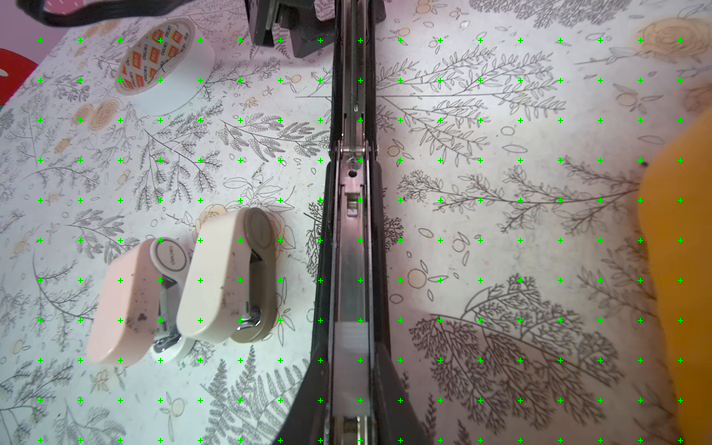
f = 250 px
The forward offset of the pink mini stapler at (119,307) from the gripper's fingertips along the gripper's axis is 2.9 centimetres.
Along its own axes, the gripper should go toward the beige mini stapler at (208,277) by 6.4 centimetres left and 1.3 centimetres up.
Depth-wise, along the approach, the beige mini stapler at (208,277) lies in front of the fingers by 2.8 centimetres.
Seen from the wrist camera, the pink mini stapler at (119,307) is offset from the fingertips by 11.1 centimetres left.
